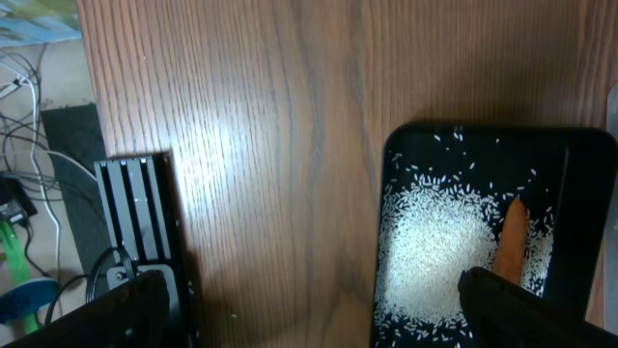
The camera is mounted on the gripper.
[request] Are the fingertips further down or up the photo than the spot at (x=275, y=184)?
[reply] In the photo, the fingertips appear further down.
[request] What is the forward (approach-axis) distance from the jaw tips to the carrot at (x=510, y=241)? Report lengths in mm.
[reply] About 162 mm, forward only.
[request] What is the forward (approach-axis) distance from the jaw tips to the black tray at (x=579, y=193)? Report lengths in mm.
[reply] About 172 mm, forward only.
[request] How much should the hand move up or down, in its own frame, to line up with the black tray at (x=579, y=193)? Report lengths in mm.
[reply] Shift 65 mm down.
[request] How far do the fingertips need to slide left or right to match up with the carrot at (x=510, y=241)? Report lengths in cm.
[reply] Just about 18.5 cm to the right.
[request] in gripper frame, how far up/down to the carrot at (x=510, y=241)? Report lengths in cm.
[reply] Go 11.0 cm down.
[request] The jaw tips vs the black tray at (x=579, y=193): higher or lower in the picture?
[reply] In the picture, the jaw tips appear lower than the black tray at (x=579, y=193).
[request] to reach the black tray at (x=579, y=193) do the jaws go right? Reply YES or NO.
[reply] YES.
